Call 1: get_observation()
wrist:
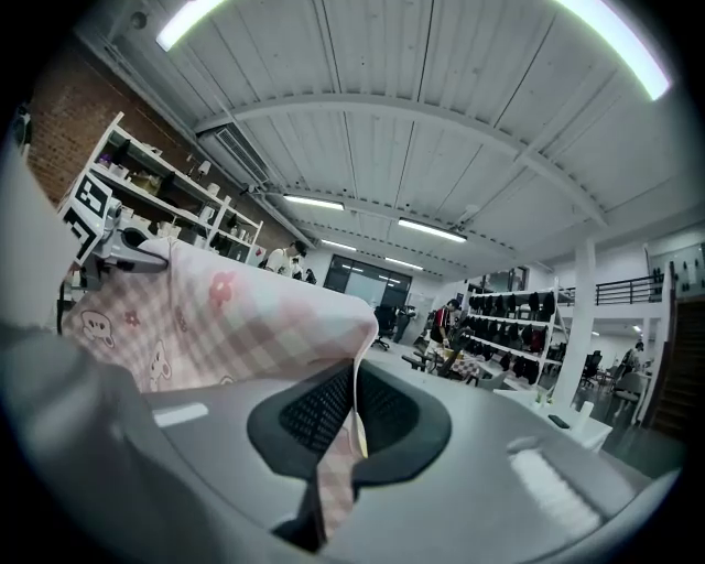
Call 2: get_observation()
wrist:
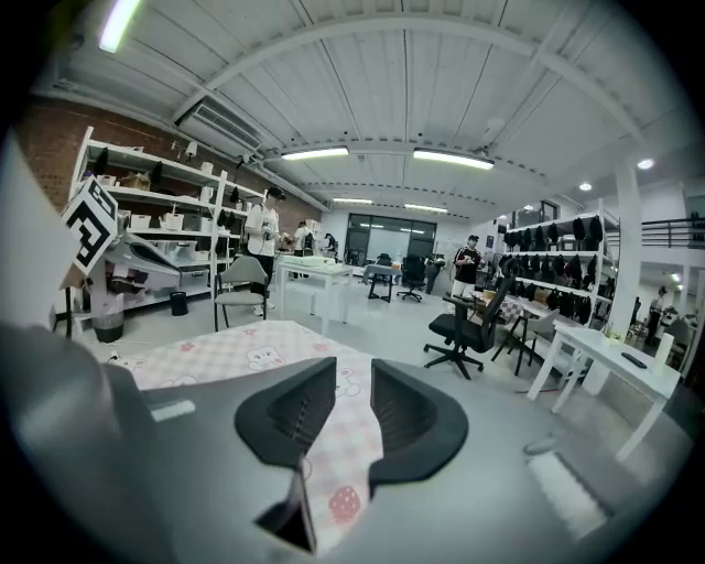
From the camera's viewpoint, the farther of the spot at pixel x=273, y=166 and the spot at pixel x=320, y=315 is the spot at pixel x=273, y=166.
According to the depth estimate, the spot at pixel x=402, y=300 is 12 ft from the camera.
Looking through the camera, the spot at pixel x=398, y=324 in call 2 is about 8 ft away.
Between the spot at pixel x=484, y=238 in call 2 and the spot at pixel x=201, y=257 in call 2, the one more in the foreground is the spot at pixel x=201, y=257 in call 2.
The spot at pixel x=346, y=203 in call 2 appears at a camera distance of 16 ft.
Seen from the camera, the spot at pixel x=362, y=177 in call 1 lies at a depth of 7 ft.
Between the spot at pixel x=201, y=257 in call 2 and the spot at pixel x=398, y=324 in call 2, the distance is 10 ft.
